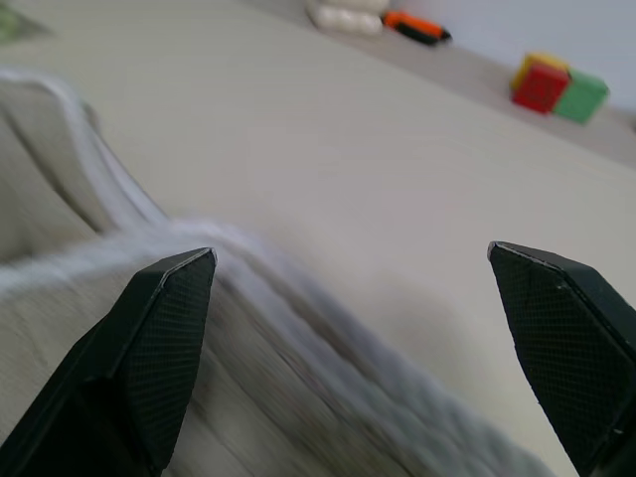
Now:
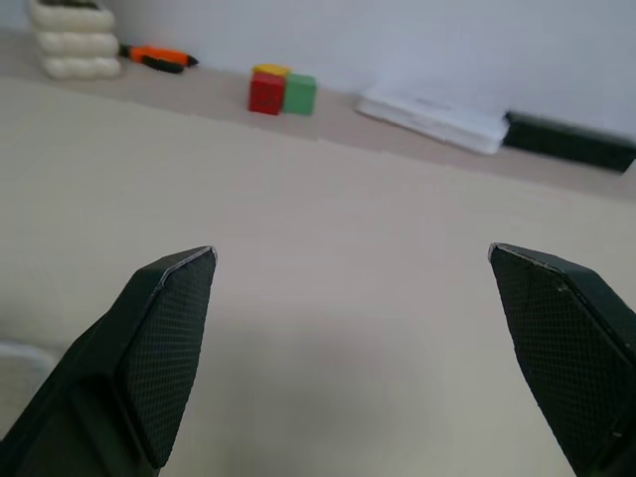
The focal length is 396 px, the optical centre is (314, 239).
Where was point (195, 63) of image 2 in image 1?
[448, 37]
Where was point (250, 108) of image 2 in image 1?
[514, 99]
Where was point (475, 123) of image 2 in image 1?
out of view
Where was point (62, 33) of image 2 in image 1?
out of view
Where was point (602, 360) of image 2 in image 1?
on the gripper
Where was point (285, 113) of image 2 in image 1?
[554, 114]
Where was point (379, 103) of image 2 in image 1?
out of view
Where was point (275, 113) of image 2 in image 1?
[543, 111]
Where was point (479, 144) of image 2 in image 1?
out of view
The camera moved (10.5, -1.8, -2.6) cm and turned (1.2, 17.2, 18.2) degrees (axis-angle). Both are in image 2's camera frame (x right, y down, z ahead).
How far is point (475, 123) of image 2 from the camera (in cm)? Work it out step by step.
Same point in image 1: out of view, so can't triangulate
Depth ~ 48.1 cm
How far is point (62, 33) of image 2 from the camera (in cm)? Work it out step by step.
Same point in image 1: out of view, so can't triangulate
Depth ~ 44.8 cm
